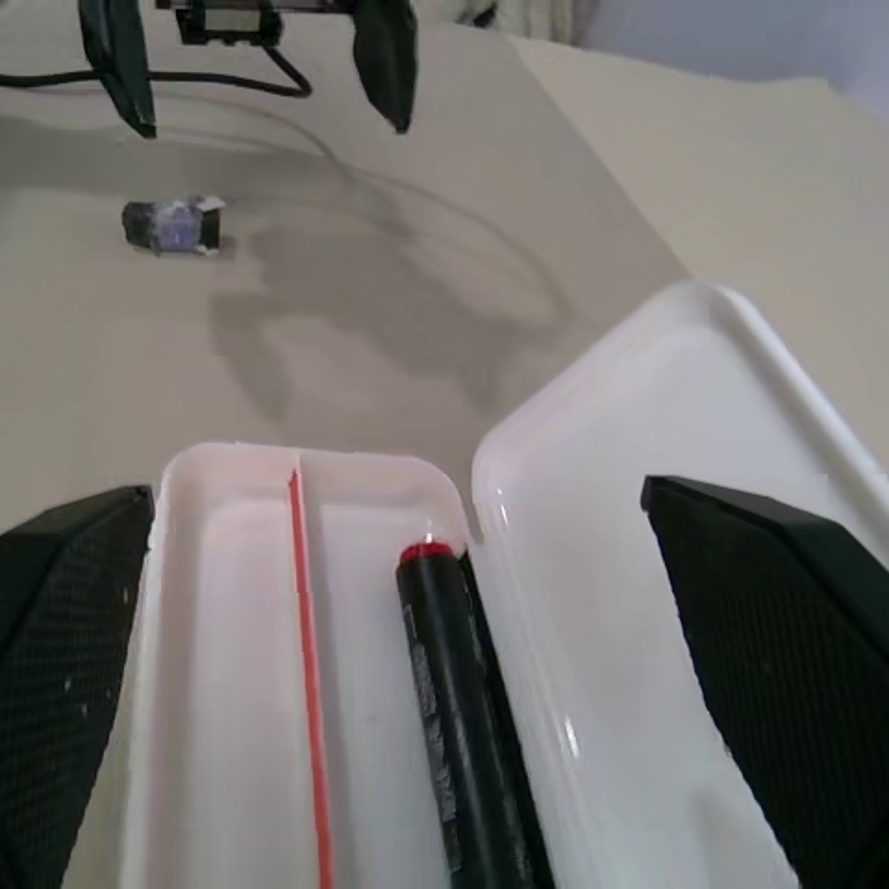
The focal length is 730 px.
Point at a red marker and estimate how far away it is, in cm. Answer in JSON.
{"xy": [465, 715], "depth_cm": 17.1}
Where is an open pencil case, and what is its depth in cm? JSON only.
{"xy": [226, 741], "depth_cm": 16.7}
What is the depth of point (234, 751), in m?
0.166
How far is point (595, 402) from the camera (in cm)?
19.6
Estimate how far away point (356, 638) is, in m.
0.194
